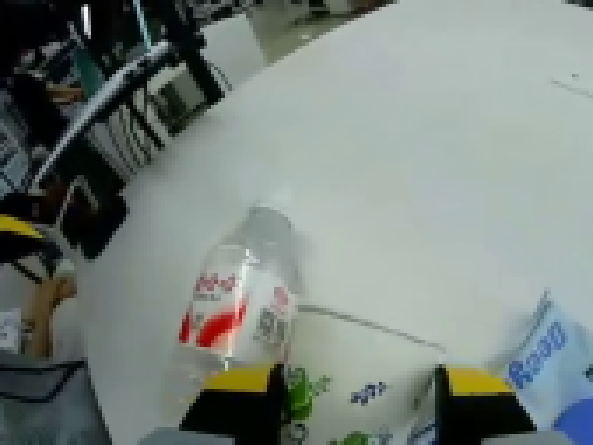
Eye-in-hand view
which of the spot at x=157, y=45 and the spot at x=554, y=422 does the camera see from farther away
The spot at x=157, y=45.
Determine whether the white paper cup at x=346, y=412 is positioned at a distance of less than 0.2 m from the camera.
Yes.
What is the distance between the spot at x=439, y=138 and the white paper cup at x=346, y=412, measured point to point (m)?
0.226 m.
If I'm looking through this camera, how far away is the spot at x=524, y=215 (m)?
0.158 m.
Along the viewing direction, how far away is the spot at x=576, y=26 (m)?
0.294 m.
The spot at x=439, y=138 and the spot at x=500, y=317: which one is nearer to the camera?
The spot at x=500, y=317.
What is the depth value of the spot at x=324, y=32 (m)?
3.023 m.
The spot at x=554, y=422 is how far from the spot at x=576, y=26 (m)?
0.663 m.
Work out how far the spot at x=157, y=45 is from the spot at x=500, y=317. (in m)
0.480 m.
